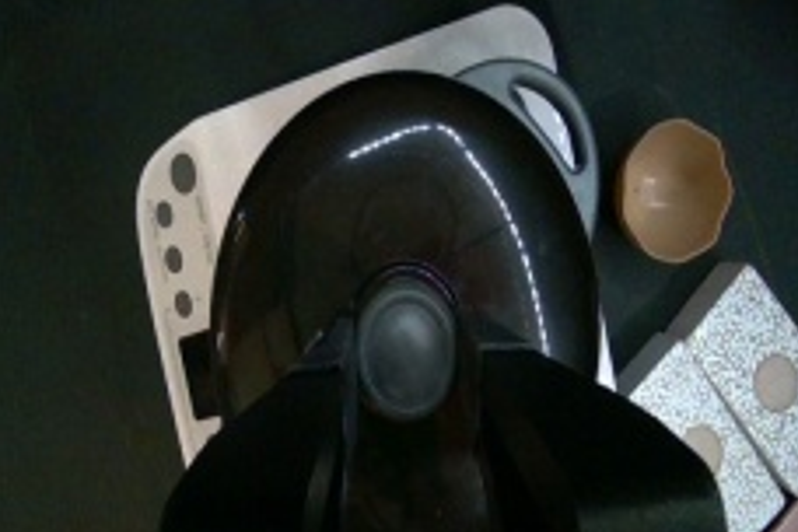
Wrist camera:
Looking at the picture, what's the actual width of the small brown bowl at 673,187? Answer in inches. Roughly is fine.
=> 2
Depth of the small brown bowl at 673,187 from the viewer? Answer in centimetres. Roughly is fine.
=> 24
